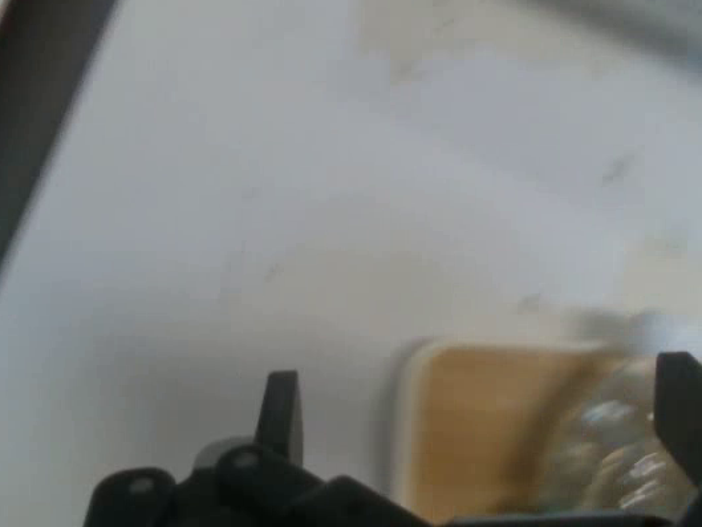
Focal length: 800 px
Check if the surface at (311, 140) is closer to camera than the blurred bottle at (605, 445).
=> nope
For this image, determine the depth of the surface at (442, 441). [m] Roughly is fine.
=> 0.40 m
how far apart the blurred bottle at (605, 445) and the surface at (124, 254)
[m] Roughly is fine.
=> 0.23 m
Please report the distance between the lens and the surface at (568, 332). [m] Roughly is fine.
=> 0.39 m
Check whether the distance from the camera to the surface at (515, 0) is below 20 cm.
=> nope
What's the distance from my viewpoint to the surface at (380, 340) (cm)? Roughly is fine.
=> 39 cm
